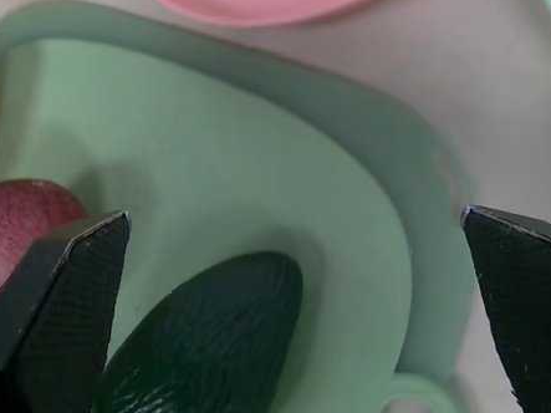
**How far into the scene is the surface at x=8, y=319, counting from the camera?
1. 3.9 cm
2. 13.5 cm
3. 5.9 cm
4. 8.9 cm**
3. 5.9 cm

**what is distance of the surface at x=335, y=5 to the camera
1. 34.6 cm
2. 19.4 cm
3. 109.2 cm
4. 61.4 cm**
2. 19.4 cm

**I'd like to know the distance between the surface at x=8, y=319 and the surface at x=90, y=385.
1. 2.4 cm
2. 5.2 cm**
1. 2.4 cm

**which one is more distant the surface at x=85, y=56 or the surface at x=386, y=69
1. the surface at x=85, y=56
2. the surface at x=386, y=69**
1. the surface at x=85, y=56

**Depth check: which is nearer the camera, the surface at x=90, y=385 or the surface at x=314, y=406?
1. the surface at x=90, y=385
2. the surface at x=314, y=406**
1. the surface at x=90, y=385

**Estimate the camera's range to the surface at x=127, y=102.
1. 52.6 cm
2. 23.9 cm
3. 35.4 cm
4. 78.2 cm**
2. 23.9 cm

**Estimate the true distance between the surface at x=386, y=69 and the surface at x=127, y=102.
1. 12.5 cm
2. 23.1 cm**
1. 12.5 cm

